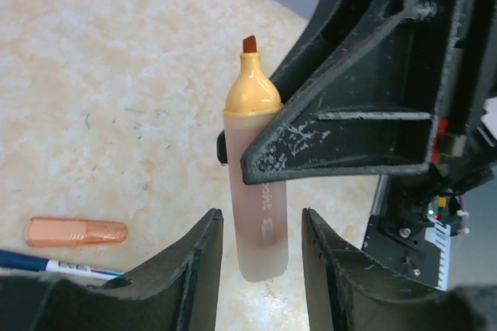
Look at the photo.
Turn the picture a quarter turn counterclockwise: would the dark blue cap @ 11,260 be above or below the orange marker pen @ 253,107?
Below
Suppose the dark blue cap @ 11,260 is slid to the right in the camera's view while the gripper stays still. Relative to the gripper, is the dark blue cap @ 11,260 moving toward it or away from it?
Toward it
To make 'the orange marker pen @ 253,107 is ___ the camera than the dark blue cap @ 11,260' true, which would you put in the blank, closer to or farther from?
Closer to
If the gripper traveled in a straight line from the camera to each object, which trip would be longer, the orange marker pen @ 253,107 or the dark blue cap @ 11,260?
The dark blue cap
